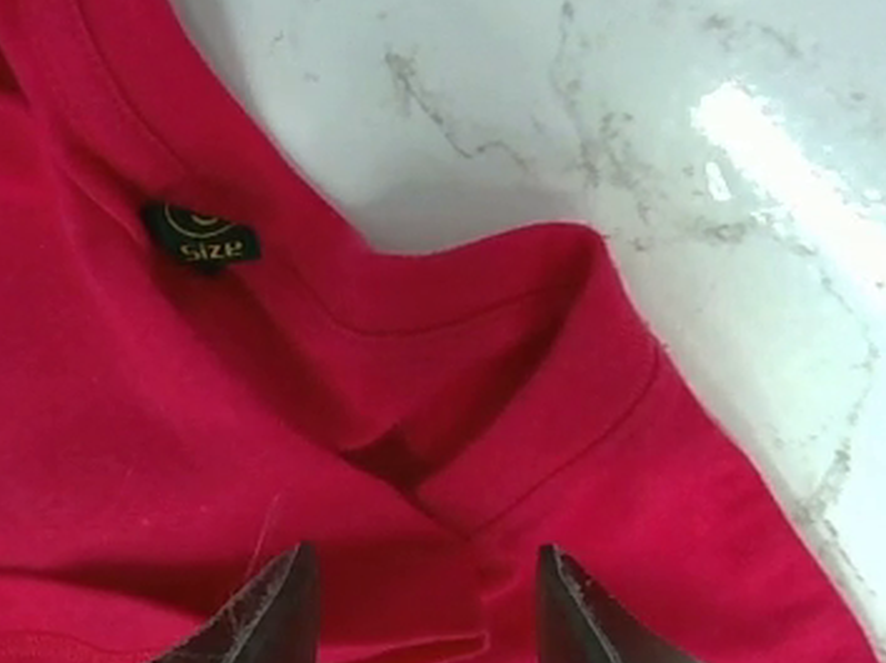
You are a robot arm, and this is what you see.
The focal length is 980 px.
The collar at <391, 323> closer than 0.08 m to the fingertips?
Yes
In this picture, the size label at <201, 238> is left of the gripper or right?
Left
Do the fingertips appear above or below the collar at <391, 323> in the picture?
Below
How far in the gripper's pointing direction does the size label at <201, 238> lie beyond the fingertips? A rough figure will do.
0.05 m
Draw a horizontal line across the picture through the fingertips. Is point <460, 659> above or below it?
Below
